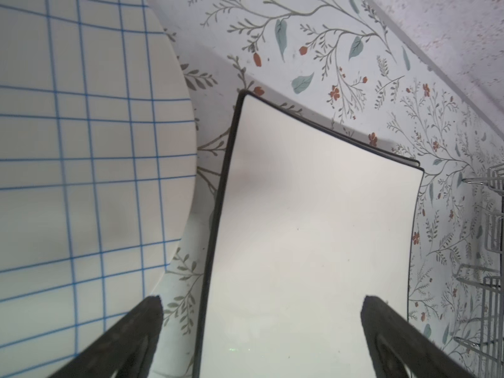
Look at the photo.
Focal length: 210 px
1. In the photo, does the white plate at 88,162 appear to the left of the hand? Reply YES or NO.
YES
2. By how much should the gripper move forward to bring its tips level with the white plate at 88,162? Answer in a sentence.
In the pointing direction, the distance still to close between the jaws and the white plate at 88,162 is 0.049 m.
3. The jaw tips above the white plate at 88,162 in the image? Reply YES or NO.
NO.
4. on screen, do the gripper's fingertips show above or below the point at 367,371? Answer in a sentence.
The gripper's fingertips appear above the point at 367,371 in the 2D image.
